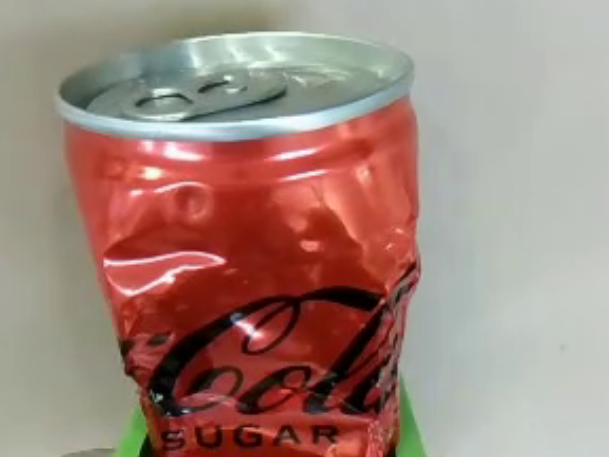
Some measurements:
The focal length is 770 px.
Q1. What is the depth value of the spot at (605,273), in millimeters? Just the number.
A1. 189

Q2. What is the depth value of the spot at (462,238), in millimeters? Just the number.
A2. 173

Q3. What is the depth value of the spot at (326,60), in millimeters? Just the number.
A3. 123

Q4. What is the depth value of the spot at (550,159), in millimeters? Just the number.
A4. 169

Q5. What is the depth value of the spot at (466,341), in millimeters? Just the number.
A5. 187

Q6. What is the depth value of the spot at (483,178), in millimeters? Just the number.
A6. 167

